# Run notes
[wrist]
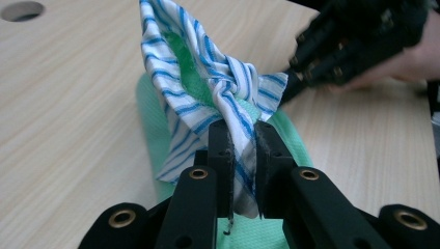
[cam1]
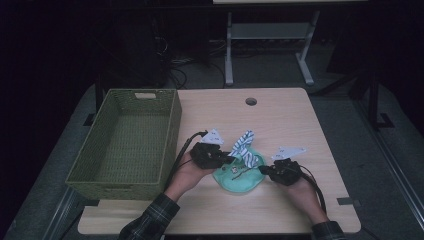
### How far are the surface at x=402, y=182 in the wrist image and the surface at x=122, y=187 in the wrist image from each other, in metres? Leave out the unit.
0.252

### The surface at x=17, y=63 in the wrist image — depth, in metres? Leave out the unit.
0.242

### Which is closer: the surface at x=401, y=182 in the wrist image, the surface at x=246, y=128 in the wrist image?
surface at x=246, y=128 in the wrist image

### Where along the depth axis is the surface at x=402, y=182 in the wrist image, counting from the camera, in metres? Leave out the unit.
0.211

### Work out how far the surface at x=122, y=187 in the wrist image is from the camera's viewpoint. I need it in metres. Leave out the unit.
0.181

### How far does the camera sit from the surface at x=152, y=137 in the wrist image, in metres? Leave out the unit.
0.207

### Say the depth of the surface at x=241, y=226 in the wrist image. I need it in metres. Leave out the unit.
0.174

